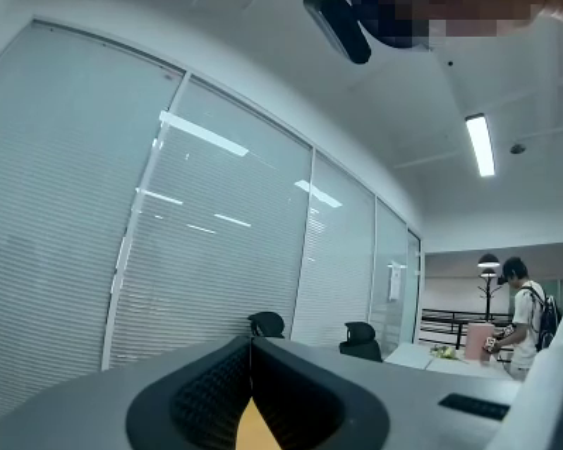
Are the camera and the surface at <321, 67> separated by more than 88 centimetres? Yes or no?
Yes.
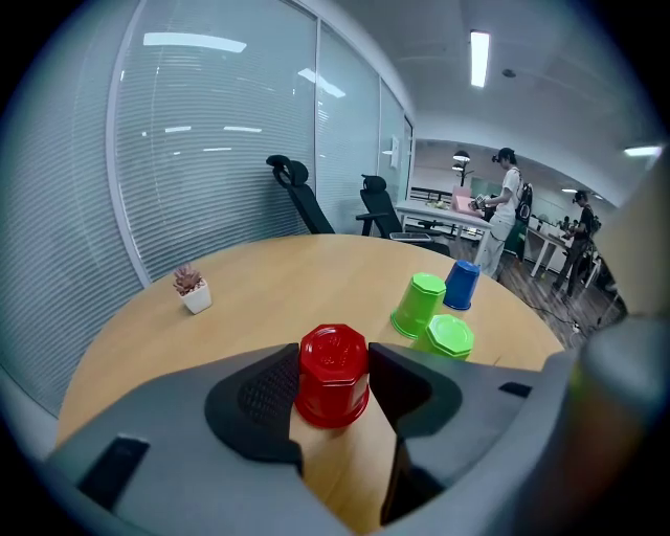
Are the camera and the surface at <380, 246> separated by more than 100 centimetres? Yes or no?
No.
